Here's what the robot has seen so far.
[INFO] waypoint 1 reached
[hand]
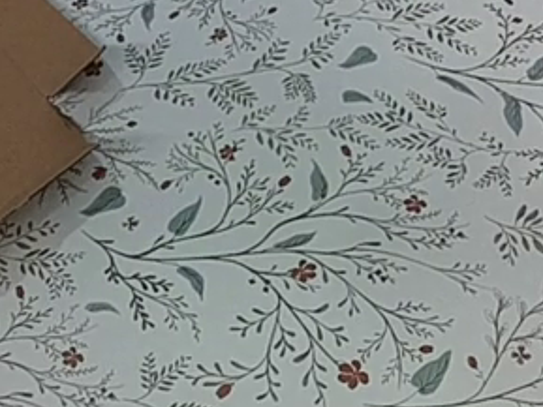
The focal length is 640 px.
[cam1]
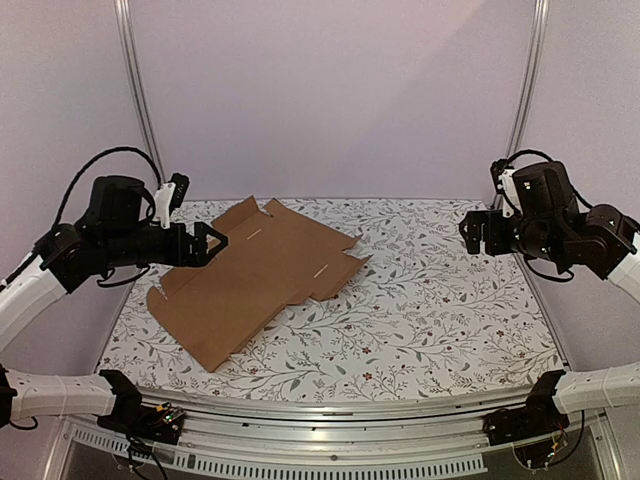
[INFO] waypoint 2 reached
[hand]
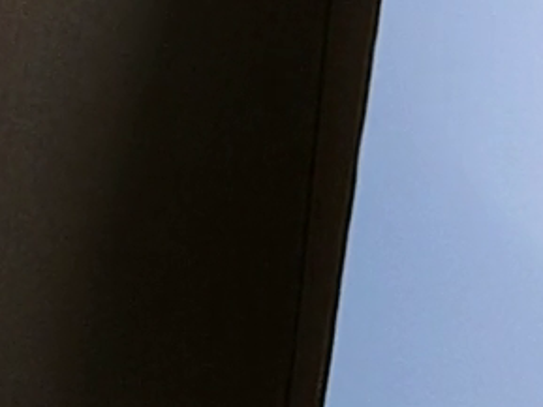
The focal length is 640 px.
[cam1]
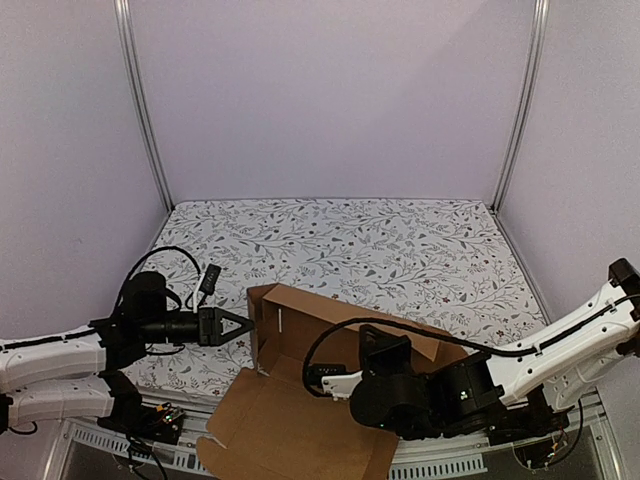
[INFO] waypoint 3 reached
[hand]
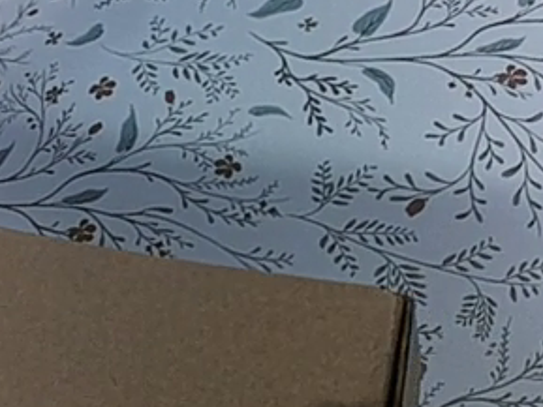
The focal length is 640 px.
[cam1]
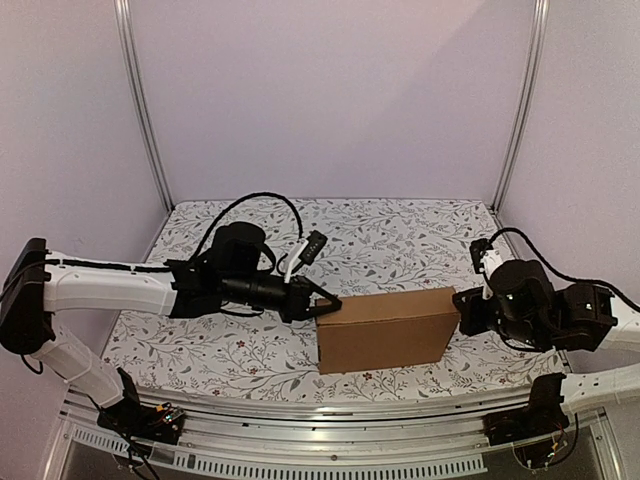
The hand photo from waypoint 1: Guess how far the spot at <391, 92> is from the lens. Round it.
Approximately 48 centimeters.
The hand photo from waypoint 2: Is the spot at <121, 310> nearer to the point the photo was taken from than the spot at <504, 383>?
yes
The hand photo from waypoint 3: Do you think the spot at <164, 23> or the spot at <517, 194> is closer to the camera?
the spot at <517, 194>
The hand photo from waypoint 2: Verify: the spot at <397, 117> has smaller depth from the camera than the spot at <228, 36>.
no
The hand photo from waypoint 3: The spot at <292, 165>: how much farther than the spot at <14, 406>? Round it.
Just about 22 centimeters.
